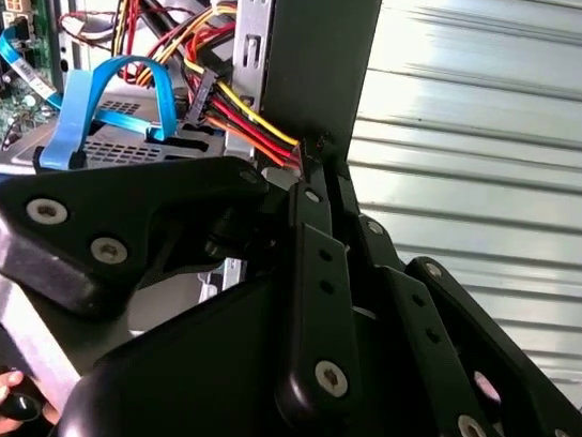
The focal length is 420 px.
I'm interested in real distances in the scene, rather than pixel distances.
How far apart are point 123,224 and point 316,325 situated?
4.0 centimetres

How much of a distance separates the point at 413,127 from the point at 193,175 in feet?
0.915

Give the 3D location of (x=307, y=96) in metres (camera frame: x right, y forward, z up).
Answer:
(0.006, 0.156, 0.045)

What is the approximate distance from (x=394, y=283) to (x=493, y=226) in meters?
0.339

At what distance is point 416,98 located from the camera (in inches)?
13.04

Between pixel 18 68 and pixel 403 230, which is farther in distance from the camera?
pixel 403 230

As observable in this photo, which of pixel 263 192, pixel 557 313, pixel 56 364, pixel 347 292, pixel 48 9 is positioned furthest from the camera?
pixel 557 313

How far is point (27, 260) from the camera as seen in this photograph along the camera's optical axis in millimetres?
66

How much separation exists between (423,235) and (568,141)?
0.142 metres

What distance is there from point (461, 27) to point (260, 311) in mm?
302

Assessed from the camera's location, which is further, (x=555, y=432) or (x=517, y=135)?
(x=517, y=135)

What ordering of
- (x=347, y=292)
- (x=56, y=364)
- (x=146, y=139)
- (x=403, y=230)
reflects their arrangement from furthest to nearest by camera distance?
1. (x=403, y=230)
2. (x=146, y=139)
3. (x=347, y=292)
4. (x=56, y=364)

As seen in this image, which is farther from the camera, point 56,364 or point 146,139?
point 146,139

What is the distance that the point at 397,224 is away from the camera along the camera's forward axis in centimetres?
39.2

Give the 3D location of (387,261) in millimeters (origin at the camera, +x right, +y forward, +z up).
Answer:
(26, 116, -12)

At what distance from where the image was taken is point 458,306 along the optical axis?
0.370 ft

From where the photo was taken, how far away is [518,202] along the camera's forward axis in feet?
1.258

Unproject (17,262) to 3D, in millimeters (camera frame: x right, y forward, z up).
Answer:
(-44, 66, -7)

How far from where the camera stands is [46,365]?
0.067 meters

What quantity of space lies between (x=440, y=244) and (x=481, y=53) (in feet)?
0.571

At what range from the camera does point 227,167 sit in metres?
0.113

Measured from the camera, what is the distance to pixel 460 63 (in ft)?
1.044

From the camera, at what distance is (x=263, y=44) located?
0.491 feet
